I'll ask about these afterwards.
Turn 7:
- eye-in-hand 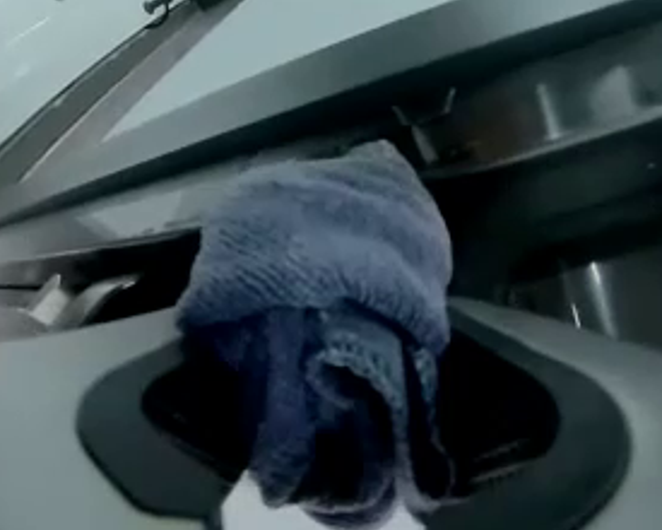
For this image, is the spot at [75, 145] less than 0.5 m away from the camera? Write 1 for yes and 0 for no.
0
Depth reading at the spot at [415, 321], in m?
0.089
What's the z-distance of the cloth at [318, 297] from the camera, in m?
0.082
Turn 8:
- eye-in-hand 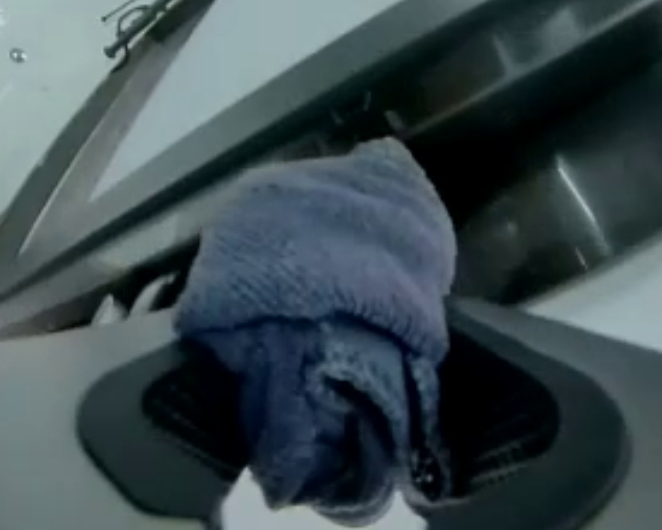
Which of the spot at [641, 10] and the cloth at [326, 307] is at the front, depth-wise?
cloth at [326, 307]
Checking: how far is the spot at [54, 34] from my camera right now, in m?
1.006
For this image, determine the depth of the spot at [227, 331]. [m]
0.085
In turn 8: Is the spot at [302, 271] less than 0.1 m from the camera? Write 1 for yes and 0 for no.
1
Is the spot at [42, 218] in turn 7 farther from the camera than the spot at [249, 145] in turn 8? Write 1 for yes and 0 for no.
1
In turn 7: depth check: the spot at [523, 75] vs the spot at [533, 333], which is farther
spot at [523, 75]
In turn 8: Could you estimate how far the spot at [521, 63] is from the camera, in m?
0.131
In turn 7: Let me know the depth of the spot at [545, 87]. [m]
0.103
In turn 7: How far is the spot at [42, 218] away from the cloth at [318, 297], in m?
0.285
